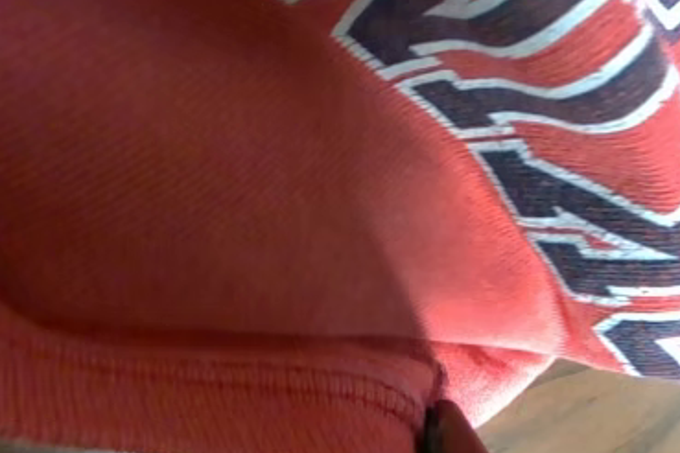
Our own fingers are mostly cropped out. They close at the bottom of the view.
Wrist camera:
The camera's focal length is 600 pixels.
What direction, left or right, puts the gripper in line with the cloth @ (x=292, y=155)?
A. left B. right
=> A
